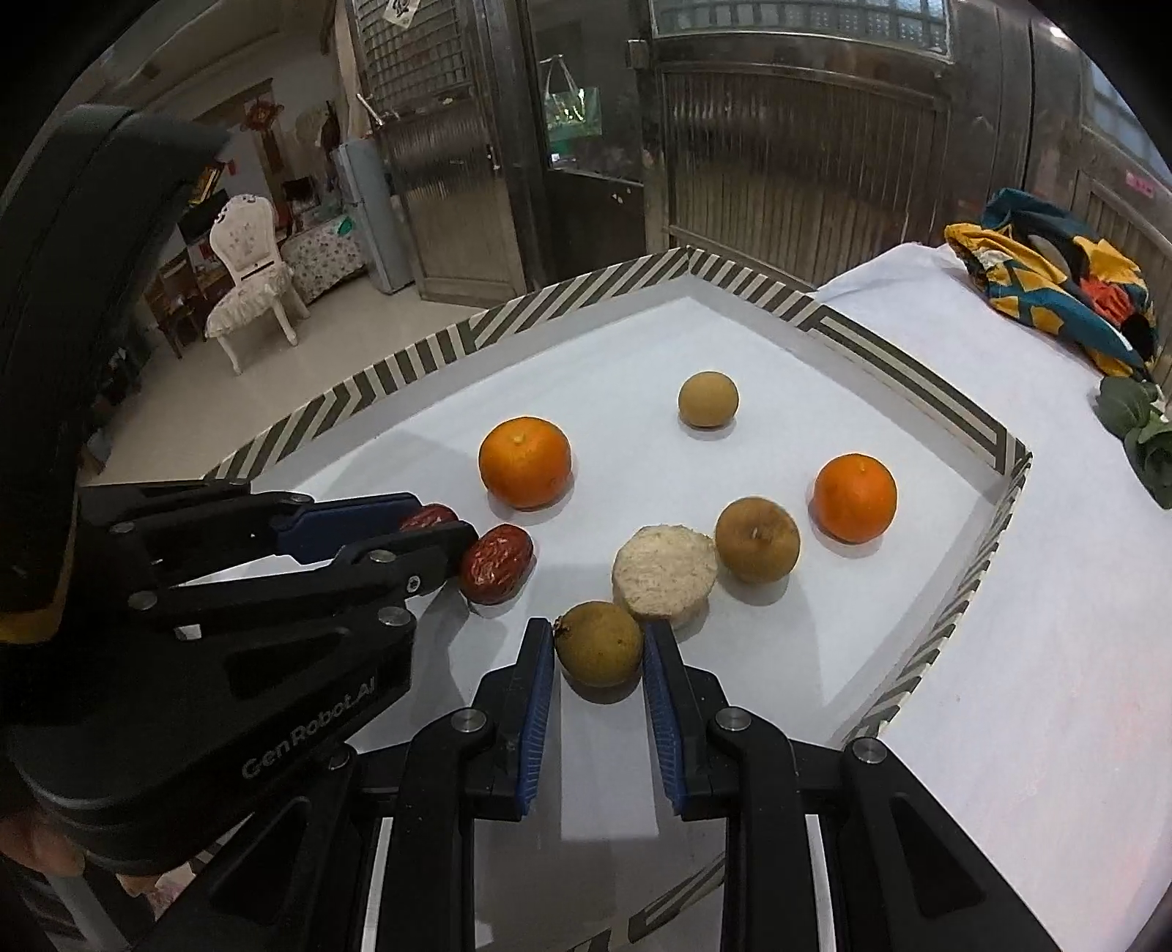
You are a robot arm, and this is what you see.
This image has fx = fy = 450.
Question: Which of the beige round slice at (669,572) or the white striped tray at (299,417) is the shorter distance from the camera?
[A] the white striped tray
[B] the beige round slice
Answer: [B]

